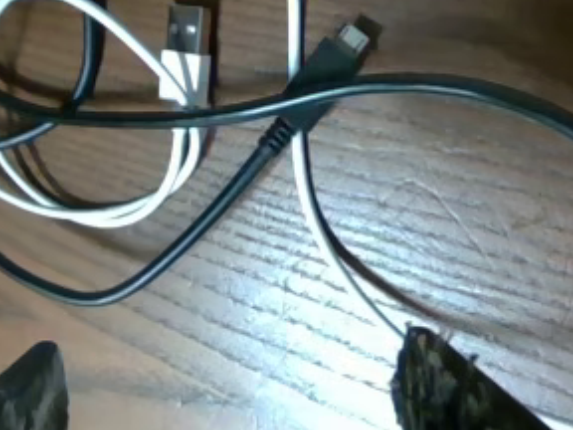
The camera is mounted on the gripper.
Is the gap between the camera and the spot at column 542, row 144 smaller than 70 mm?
No
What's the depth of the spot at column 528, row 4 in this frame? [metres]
It's 0.141 m away.
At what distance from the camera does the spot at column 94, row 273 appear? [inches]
I'd say 7.9 in.
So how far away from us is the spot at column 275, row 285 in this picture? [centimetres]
Around 17.9 cm.
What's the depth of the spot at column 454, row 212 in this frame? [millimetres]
Roughly 157 mm.
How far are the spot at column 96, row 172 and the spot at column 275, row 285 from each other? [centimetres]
They're about 6.4 cm apart.
